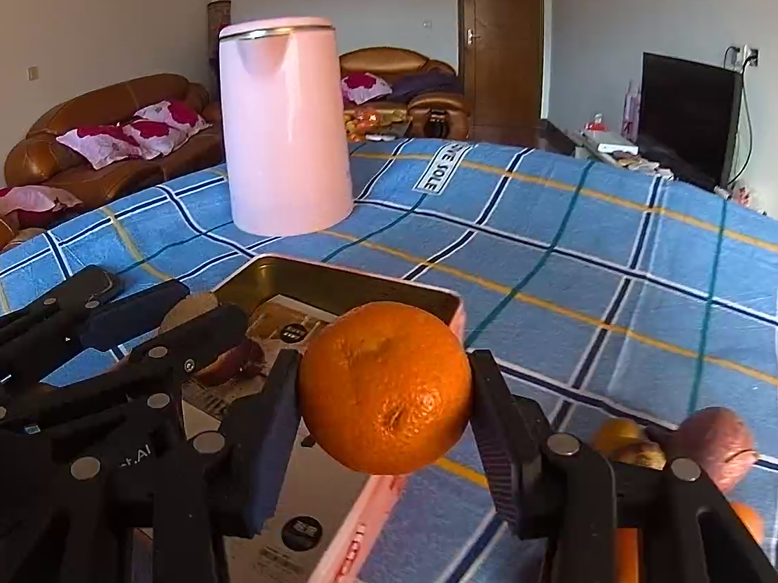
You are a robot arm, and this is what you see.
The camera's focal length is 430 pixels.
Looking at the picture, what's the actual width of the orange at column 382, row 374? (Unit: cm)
about 4.2 cm
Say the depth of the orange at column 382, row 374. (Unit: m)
about 0.095 m
